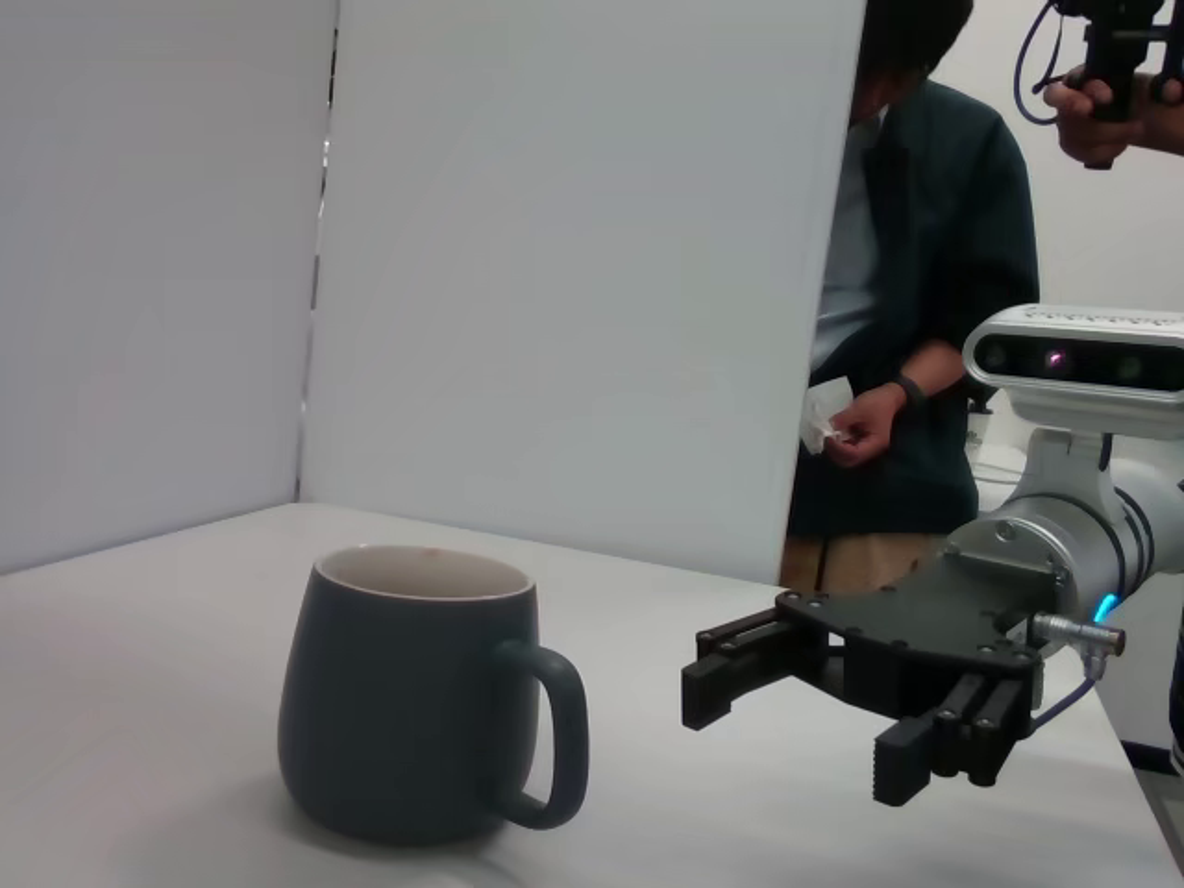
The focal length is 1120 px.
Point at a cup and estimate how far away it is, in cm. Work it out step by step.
Pixel: (417, 665)
Edge pixels: (283, 695), (583, 695)
Size in pixels = 583 - 283 = 300 px
Real size ~ 10.4 cm
Distance = focal length * real size / size in pixels = 1120 * 10.4 / 300 = 38.8 cm
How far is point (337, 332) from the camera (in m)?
0.877
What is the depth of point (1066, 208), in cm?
198.2
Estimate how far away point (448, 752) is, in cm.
37.6
